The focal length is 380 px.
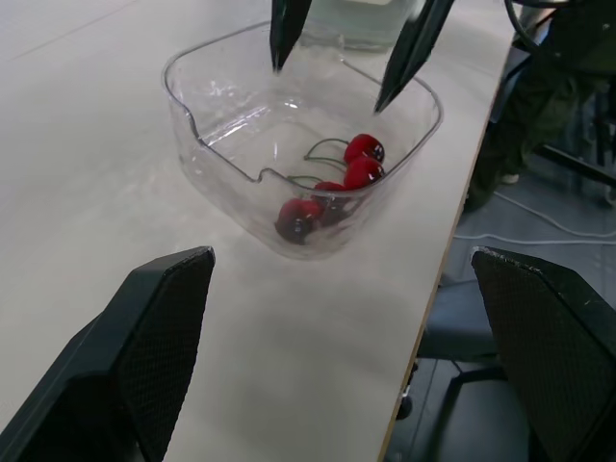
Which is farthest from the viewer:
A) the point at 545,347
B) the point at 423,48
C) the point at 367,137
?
the point at 367,137

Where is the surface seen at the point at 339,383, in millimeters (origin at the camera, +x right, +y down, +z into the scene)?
(17, 83, 205)

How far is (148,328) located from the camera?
64 mm

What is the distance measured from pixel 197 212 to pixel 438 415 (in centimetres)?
85.5

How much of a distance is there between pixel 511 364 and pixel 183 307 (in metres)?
0.072

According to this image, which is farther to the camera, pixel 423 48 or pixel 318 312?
pixel 318 312

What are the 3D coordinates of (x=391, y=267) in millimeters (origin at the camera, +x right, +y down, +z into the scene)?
(57, 25, 261)

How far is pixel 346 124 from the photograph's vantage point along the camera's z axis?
0.337 metres

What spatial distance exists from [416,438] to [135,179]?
849 millimetres

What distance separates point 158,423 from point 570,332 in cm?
7.4

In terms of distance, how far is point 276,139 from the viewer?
31.0 cm

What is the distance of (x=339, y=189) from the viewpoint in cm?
26.8

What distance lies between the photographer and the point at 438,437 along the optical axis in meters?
0.850

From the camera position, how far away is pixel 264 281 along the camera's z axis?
0.234m

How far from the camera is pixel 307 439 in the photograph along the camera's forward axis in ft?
0.607

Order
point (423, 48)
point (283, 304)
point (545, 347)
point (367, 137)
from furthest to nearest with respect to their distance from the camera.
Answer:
point (367, 137), point (283, 304), point (423, 48), point (545, 347)

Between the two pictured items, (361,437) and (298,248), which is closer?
(361,437)

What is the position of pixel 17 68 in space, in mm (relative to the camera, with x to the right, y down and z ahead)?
(-238, -132, 309)

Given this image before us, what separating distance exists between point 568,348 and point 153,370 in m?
0.072

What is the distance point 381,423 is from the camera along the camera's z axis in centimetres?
19.8

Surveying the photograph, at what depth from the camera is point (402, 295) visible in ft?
0.816

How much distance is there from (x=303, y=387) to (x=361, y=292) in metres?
0.071

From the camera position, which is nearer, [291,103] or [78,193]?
[78,193]
